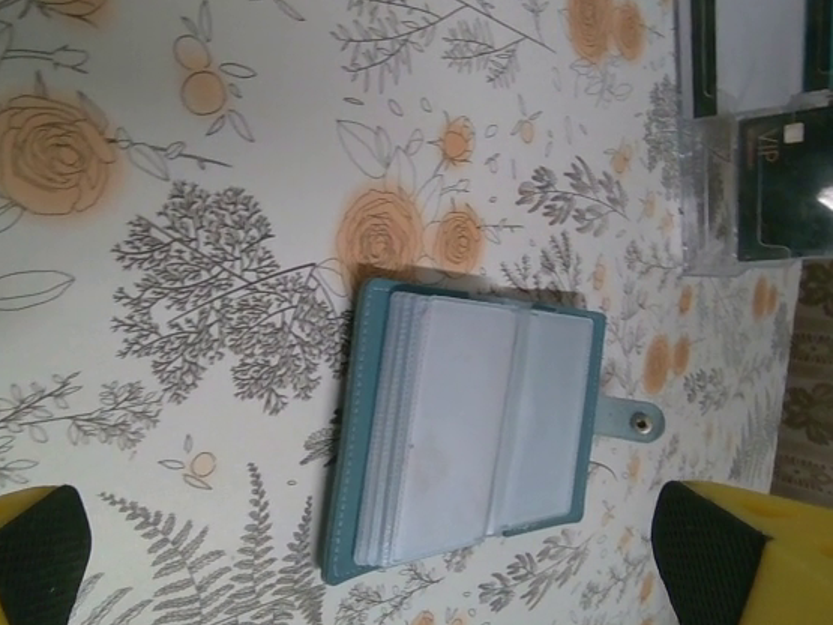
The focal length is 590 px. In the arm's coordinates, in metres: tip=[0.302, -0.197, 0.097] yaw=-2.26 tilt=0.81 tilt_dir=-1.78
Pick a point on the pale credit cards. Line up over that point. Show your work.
Pale credit cards: pixel (760, 23)
Going straight down, the gripper lands at: (154, 405)
Gap right in the picture: about 0.340 m
Gap up in the picture: about 0.160 m
Picture right, in the arm's axes = (cos(yaw), sin(yaw)) = (cos(-2.26), sin(-2.26)) = (-0.636, -0.772)
Picture up, in the arm's axes = (-sin(yaw), cos(yaw)) = (0.772, -0.636)
Move = gap right * picture right + gap up * picture up = 0.340 * (-0.636, -0.772) + 0.160 * (0.772, -0.636) = (-0.093, -0.364) m
Goal = tip + move = (0.302, -0.197) + (-0.093, -0.364) = (0.209, -0.561) m
Distance to move = sqrt((-0.093)^2 + (-0.364)^2) = 0.376 m
Lined up before the move (within 0.02 m)? 0.376 >= 0.02, so no
